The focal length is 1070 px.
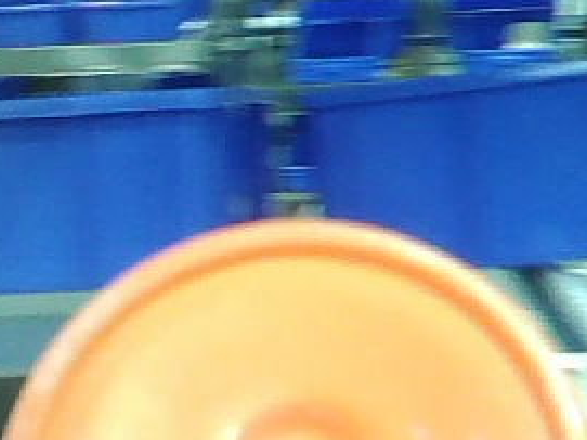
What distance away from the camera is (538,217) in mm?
871

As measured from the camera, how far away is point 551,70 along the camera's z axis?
0.866m

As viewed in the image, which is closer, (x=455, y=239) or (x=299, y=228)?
(x=299, y=228)

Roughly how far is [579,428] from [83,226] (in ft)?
2.477

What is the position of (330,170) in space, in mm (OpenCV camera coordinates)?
(31, -42, 892)

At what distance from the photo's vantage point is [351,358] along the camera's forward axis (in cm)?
9.8

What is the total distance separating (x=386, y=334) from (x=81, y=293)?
29.29 inches

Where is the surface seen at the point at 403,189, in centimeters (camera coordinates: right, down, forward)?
(9.1, -2.5, 87.8)

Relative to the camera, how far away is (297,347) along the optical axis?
0.099 metres

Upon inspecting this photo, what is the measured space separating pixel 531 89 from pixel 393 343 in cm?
78.6

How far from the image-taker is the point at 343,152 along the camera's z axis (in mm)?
885

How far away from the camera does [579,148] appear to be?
86.3 cm

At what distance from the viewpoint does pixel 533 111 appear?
2.814ft

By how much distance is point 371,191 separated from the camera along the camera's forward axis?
88.8 cm

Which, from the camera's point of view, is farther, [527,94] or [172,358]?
[527,94]

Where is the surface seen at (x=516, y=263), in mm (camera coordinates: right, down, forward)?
(183, 36, 876)

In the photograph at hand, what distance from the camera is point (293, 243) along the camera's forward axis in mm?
102

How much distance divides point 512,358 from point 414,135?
2.564 feet

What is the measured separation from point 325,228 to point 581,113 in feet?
2.605

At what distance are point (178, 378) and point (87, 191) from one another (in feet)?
2.429
